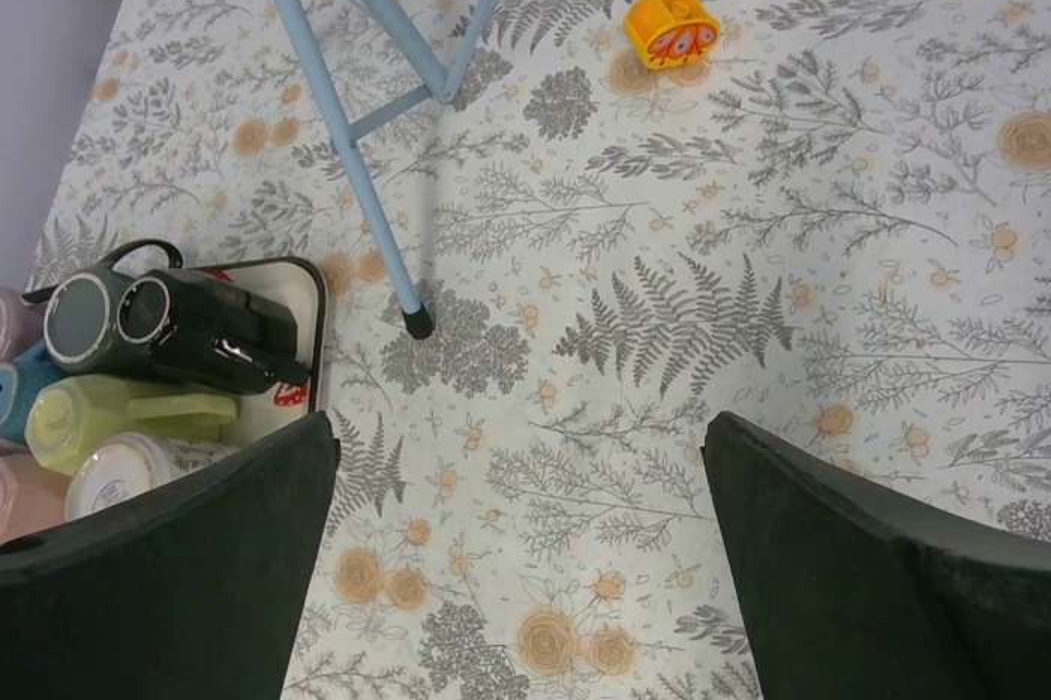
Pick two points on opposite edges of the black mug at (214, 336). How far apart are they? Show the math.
True size ≈ 7.4 cm
Endpoints: (204, 383), (227, 284)
Size in pixels = √((227 - 204)² + (383 - 284)²) = 102 px
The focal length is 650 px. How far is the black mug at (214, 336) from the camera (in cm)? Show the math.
Distance = focal length × true size / size in pixels = 650 × 7.4 / 102 = 47.2 cm
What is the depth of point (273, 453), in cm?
11.5
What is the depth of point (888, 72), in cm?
42.7
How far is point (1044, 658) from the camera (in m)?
0.05
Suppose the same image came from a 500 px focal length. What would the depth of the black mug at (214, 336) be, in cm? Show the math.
Distance = focal length × true size / size in pixels = 500 × 7.4 / 102 = 36.3 cm
